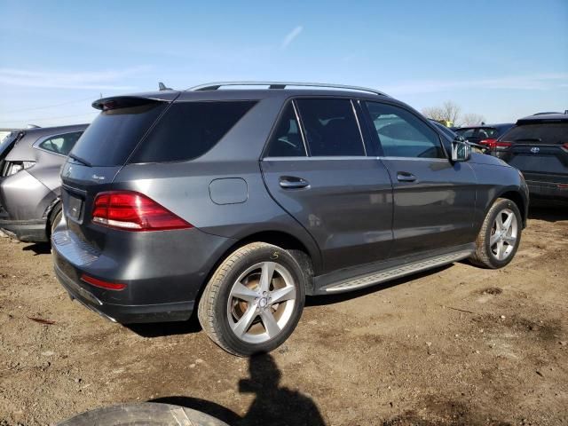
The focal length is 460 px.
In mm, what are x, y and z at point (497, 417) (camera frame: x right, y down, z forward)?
(1132, 1085, 2428)

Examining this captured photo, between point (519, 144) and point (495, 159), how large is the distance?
9.12 ft

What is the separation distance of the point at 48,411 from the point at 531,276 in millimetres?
4463

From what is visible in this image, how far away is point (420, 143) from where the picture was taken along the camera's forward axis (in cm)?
420

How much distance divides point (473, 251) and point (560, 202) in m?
3.07

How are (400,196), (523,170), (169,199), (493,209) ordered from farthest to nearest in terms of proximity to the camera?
(523,170)
(493,209)
(400,196)
(169,199)

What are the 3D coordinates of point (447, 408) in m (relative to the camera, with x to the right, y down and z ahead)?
(0.90, 1.07, 2.50)

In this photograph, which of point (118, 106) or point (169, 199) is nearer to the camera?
point (169, 199)

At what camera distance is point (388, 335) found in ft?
11.1

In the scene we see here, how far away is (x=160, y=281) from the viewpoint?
2693mm

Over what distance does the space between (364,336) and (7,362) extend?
2430 millimetres

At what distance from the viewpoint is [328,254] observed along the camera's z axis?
3391mm

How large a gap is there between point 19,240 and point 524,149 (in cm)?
711

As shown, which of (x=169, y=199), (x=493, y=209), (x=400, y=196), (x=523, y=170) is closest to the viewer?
(x=169, y=199)

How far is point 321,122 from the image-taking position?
3.51 metres

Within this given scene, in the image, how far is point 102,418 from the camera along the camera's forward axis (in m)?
1.96

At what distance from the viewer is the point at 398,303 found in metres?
4.02

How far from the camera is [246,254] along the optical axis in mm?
2922

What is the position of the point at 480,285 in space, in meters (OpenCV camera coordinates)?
(1.93, 0.71, 4.49)

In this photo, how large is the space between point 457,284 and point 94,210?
3422mm

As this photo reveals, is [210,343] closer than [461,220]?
Yes

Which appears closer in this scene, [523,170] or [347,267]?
[347,267]

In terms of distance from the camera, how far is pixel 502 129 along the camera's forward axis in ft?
43.3
